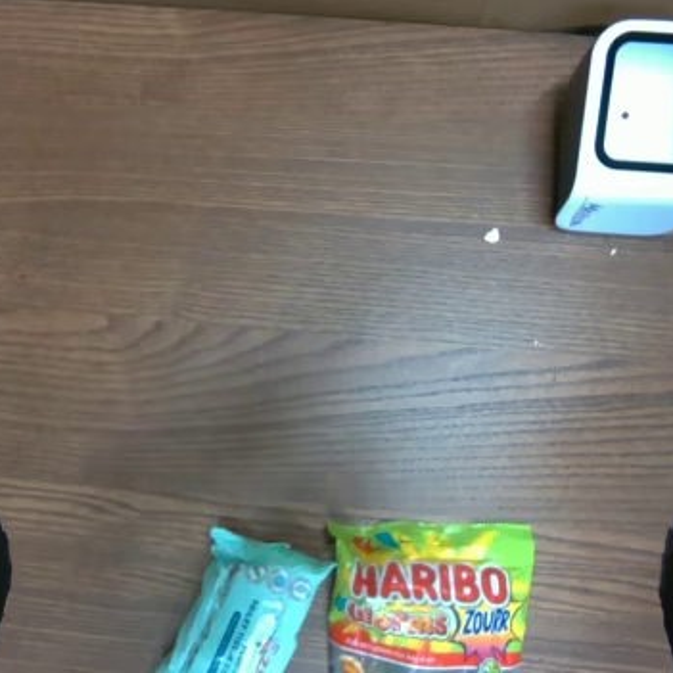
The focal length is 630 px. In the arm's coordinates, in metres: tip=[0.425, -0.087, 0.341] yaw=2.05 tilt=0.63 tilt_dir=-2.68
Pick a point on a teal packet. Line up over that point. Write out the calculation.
Teal packet: at (240, 627)
Spot straight below the gripper: (318, 465)
Gap right in the picture ≈ -0.049 m
Gap up in the picture ≈ -0.100 m
Picture right, in the arm's axes = (cos(yaw), sin(yaw)) = (cos(2.05), sin(2.05)) = (-0.461, 0.887)
Picture up, in the arm's axes = (-sin(yaw), cos(yaw)) = (-0.887, -0.461)
Move = gap right × picture right + gap up × picture up = -0.049 × (-0.461, 0.887) + (-0.100) × (-0.887, -0.461) = (0.111, 0.003) m
Goal = tip + move = (0.425, -0.087) + (0.111, 0.003) = (0.536, -0.084) m
Length of the move = √(0.111² + 0.003²) = 0.111 m
Lined up to begin with (within 0.02 m)? 0.111 ≥ 0.02, so no
